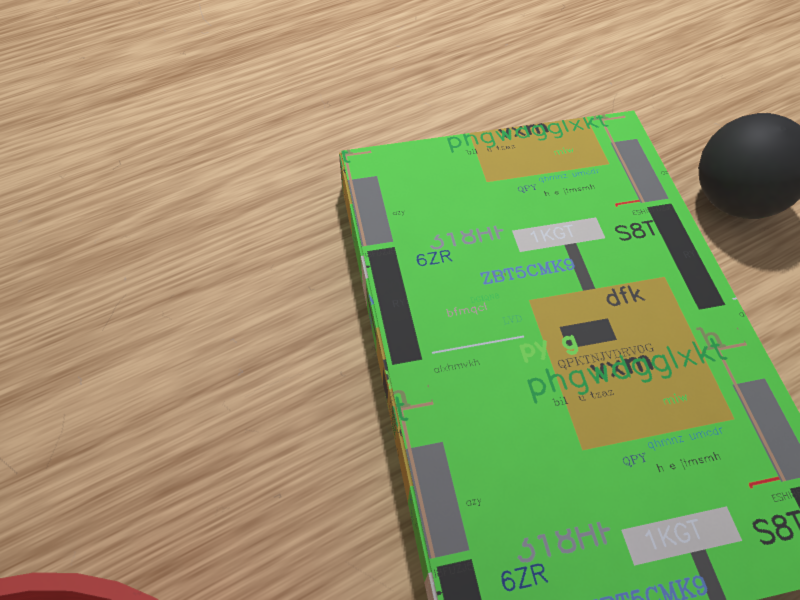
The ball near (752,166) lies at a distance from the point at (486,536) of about 17.4 cm.
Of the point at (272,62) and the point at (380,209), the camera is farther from the point at (272,62).
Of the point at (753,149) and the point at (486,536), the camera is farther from the point at (753,149).
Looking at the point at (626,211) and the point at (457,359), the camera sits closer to the point at (457,359).
